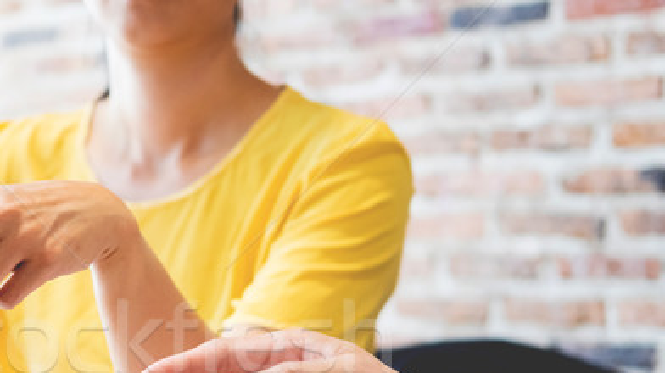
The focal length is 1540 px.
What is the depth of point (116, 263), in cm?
101.8
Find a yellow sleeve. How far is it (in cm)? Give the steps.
Pixel: (336, 246)
Opposite edges: (284, 328), (397, 141)
Apparent size = √((397 − 284)² + (328 − 141)²) = 218 px
Physical size ≈ 17.6 cm
Depth = focal length × physical size ÷ apparent size = 1540 × 17.6 ÷ 218 = 124.3 cm
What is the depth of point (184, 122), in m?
1.34
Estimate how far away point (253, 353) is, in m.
0.87
